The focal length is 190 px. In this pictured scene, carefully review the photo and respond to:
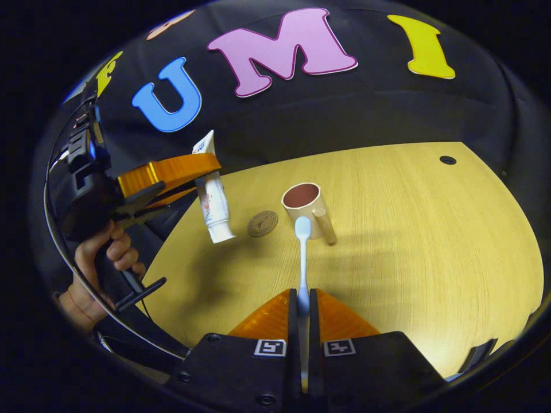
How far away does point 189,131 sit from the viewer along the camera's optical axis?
0.611m

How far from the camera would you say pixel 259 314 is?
0.098 meters

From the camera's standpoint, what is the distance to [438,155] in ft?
1.201

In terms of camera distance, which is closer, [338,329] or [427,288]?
[338,329]

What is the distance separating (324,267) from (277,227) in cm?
17.2

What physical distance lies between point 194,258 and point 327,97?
2.095 feet

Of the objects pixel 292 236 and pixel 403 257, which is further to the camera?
pixel 292 236

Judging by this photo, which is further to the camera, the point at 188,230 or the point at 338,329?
the point at 188,230

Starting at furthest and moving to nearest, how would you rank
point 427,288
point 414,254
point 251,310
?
point 251,310
point 414,254
point 427,288

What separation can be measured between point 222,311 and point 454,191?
0.577 m

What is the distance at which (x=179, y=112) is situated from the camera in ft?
1.719

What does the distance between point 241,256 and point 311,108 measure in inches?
19.48

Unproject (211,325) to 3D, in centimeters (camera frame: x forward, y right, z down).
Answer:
(28.9, -14.2, 27.0)

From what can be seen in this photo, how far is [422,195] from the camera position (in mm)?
309

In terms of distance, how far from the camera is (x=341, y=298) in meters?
0.241

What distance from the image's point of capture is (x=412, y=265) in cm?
21.9

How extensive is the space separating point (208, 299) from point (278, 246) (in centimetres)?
21.5

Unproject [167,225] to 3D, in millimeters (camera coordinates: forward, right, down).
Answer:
(982, -656, 123)

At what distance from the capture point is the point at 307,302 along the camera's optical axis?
4.67 inches

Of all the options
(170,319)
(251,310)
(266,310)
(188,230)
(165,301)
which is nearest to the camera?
(266,310)

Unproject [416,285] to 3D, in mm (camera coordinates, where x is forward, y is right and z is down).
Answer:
(192, 204, 135)

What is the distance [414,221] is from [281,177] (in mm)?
441

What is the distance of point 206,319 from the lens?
30.6 centimetres
